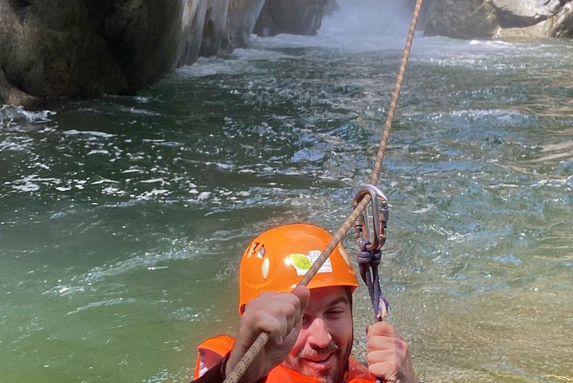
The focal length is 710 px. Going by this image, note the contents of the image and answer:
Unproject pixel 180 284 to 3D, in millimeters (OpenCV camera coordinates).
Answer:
(-575, 503, 3882)

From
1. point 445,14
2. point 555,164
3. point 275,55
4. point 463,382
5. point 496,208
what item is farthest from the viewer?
point 445,14

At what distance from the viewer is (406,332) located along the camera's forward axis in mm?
3405

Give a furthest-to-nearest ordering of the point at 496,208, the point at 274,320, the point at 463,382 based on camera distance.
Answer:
1. the point at 496,208
2. the point at 463,382
3. the point at 274,320

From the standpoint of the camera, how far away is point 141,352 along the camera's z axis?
3186 millimetres

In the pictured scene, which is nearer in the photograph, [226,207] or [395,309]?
[395,309]

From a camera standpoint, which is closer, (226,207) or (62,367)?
(62,367)

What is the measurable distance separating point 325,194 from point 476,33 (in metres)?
15.9

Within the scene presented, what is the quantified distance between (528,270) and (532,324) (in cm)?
67

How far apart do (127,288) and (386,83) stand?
24.5 ft

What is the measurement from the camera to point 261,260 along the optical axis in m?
2.03

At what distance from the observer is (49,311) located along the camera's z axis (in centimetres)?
353

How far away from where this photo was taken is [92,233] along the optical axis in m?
4.55

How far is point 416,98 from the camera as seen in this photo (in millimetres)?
9038

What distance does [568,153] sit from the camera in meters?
6.15

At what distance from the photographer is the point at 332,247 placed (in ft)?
4.96

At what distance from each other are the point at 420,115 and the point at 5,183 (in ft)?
14.7

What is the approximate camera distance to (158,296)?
3.73m

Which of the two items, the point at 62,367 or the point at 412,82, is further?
the point at 412,82

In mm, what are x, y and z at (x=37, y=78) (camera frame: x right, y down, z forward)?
(-2845, -1296, 8315)

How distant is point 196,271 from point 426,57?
1132cm

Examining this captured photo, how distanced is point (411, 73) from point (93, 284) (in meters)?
8.57

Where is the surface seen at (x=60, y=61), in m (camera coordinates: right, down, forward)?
(-2.64, -1.52, 8.49)
